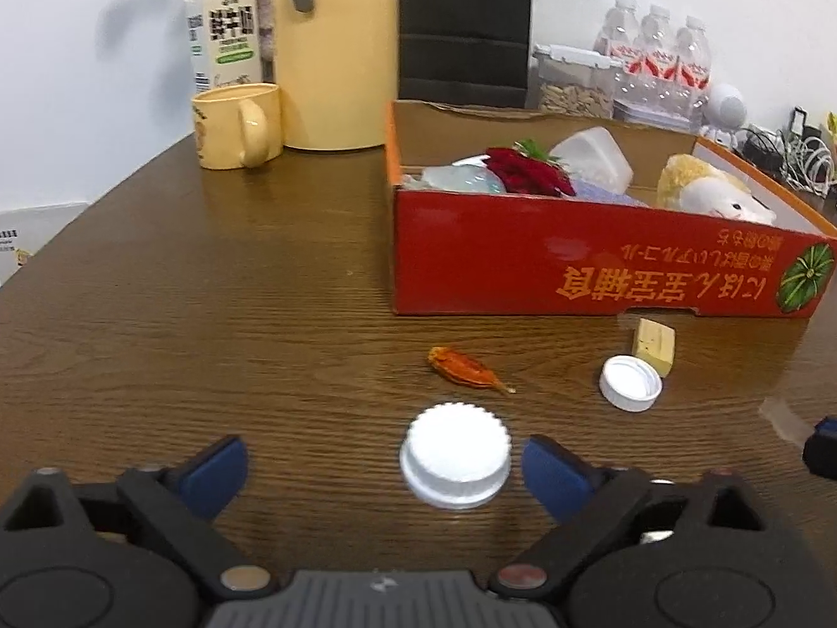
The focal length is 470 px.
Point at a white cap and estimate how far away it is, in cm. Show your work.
Location: (457, 450)
Edges: (400, 456), (509, 456)
Size in pixels = 509 - 400 = 109 px
Physical size ≈ 4.0 cm
Distance from the camera = focal length × physical size / size in pixels = 470 × 4.0 / 109 = 17.2 cm
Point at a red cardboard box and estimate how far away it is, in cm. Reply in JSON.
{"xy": [464, 253], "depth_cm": 22.4}
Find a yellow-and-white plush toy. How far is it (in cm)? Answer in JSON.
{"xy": [692, 185], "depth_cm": 28.1}
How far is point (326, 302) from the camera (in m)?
0.262
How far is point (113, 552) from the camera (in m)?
0.058
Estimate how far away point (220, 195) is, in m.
0.393
